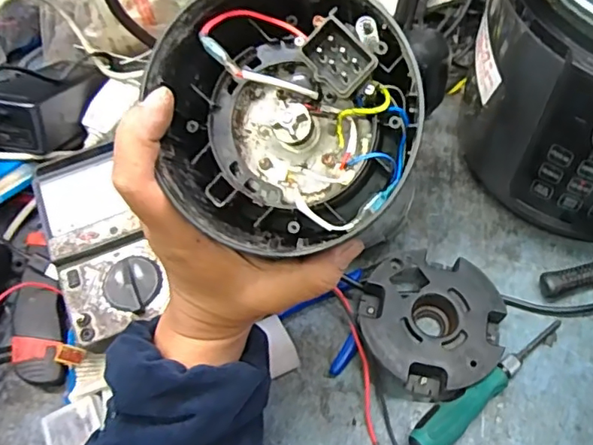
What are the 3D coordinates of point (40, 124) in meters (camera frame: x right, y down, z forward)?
(-0.224, -0.086, 0.540)

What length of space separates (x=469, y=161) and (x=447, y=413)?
0.28m

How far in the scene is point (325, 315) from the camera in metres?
0.50

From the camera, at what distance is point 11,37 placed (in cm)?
67.5

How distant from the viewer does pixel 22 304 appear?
51.2 centimetres

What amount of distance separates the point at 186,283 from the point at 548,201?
321 millimetres

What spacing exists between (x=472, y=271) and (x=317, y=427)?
19.5 centimetres

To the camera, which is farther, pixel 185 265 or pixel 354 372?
pixel 354 372

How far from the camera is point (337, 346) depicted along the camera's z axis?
48.1cm

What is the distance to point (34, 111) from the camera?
533mm

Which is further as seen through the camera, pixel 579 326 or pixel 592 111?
pixel 579 326

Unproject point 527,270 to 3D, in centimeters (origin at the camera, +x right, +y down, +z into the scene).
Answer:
(23.0, 4.8, 50.7)

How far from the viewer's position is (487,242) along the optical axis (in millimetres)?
529

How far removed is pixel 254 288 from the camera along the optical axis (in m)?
0.32

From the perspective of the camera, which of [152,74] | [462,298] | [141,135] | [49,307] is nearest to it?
[141,135]

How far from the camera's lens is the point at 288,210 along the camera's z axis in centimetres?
29.8

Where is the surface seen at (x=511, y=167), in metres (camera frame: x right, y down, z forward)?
(0.203, -0.052, 0.491)

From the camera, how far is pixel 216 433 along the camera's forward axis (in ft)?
1.12

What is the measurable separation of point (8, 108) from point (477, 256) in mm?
447

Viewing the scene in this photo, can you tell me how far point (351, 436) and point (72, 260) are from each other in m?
0.28

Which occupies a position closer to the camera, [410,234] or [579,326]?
[579,326]

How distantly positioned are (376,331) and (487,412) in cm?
11.9

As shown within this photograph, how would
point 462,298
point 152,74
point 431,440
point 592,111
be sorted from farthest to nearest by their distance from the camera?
point 462,298 > point 431,440 > point 592,111 > point 152,74
